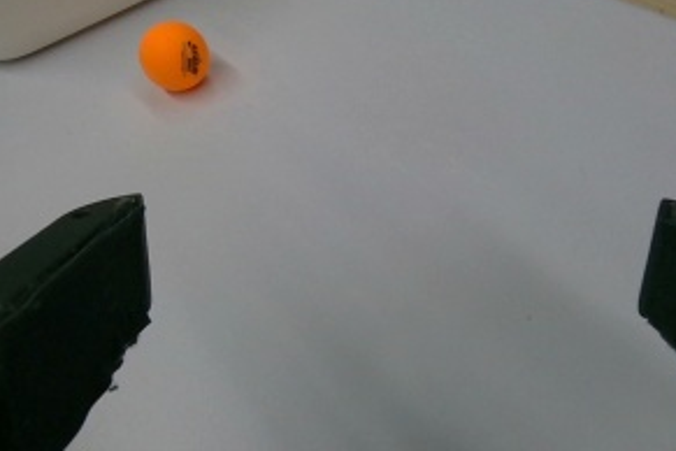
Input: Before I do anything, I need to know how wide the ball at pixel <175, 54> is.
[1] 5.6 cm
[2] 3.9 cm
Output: 2
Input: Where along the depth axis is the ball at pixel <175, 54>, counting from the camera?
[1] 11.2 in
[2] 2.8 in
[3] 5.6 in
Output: 1
